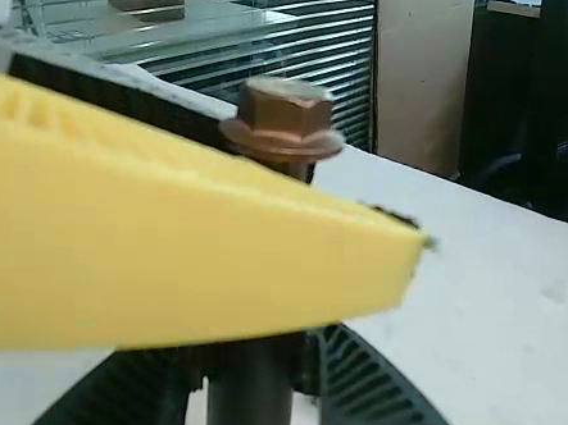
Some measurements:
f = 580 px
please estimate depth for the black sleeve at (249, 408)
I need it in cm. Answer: Around 12.2 cm.
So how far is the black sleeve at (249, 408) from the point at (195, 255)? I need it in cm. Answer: Just about 6.6 cm.
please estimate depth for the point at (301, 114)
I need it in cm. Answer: That's 10.1 cm.
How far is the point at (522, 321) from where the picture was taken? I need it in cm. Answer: About 33.0 cm.
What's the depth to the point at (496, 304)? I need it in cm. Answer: The point at (496, 304) sits about 34.5 cm away.
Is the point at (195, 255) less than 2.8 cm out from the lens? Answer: no
